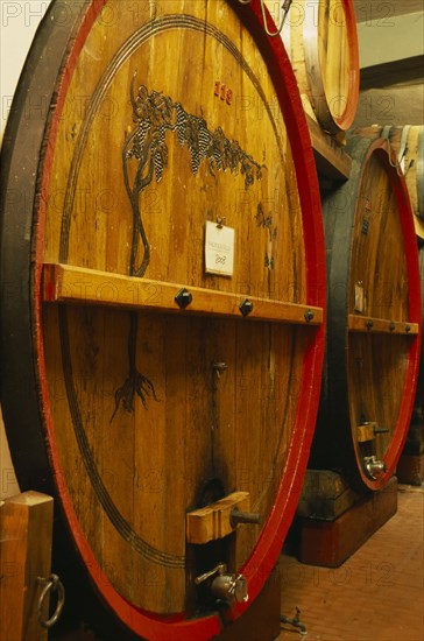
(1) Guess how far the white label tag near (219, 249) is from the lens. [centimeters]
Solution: Roughly 342.4 centimeters.
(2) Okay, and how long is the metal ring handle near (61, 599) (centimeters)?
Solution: Roughly 13.3 centimeters.
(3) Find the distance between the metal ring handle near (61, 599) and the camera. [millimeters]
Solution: Roughly 2620 millimeters.
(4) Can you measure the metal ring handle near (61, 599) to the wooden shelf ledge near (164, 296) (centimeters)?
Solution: Roughly 88.4 centimeters.
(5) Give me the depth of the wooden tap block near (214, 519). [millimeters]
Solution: Roughly 3310 millimeters.
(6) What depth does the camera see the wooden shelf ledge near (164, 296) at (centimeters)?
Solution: Roughly 298.2 centimeters.
